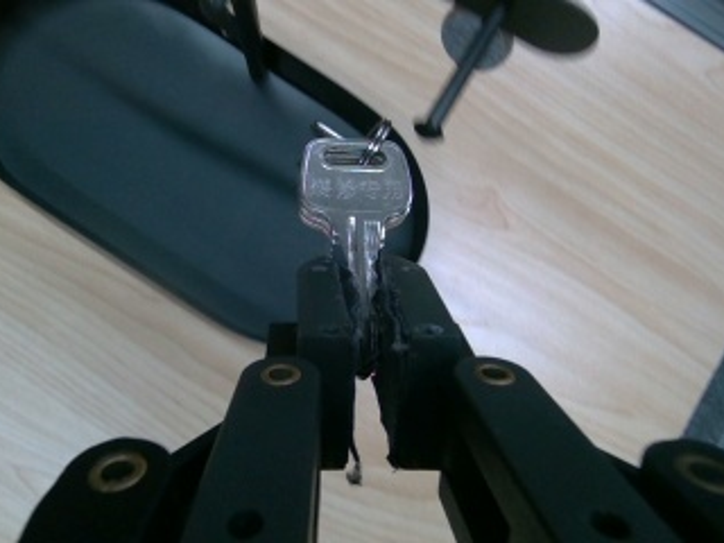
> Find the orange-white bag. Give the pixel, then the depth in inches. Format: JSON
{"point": null, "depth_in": null}
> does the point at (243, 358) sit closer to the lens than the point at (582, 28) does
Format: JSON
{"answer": true}
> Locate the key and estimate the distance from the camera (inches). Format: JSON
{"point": [354, 197], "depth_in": 4.7}
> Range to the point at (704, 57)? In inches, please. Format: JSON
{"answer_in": 14.0}
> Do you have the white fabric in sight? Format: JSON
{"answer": false}
